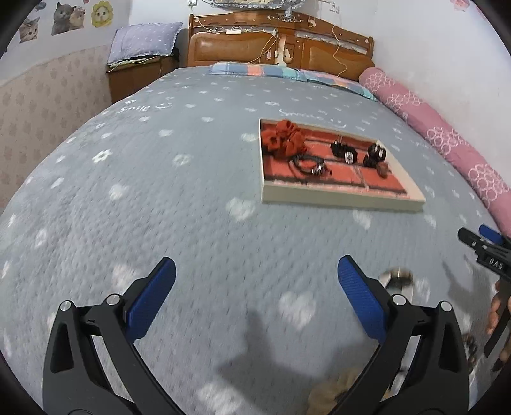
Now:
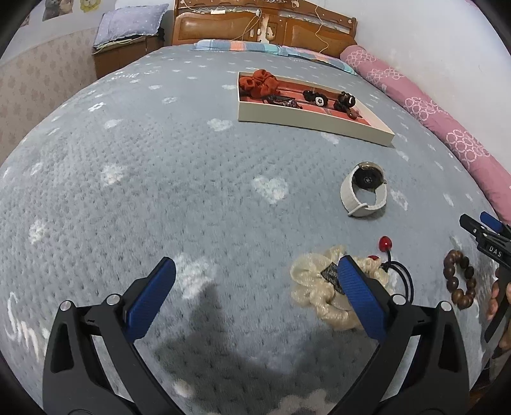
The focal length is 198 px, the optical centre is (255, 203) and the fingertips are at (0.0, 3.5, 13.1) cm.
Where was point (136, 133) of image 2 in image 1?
[145, 217]
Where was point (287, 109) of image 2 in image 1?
[318, 190]
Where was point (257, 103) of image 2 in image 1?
[284, 185]
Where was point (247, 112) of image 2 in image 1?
[272, 194]
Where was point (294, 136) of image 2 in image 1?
[325, 224]
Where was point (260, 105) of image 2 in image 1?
[287, 188]
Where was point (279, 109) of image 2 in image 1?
[310, 191]
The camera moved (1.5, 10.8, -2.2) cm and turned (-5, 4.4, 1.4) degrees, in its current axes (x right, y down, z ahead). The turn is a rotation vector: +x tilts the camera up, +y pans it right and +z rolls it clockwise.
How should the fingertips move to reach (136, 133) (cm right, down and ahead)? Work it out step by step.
Match in image 1: (145, 217)
Lens distortion: too large to triangulate
Depth by eye ≈ 24.7 cm
Right of the camera ≈ -18.1 cm
Down from the camera ≈ -10.5 cm
From the fingertips = (right, down, depth) - fingertips = (-18.1, -10.5, 24.7) - (0.0, 3.5, 13.1) = (-18.1, -14.0, 11.6) cm
Between the fingers? no
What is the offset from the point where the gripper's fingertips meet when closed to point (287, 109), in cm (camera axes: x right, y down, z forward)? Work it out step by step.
Match in image 1: (318, 190)
Lens distortion: too large to triangulate
Depth by eye ≈ 28.9 cm
Right of the camera ≈ 5.2 cm
Down from the camera ≈ -15.1 cm
From the fingertips = (right, down, depth) - fingertips = (5.2, -15.1, 28.9) - (0.0, 3.5, 13.1) = (5.2, -18.6, 15.8) cm
Between the fingers? no
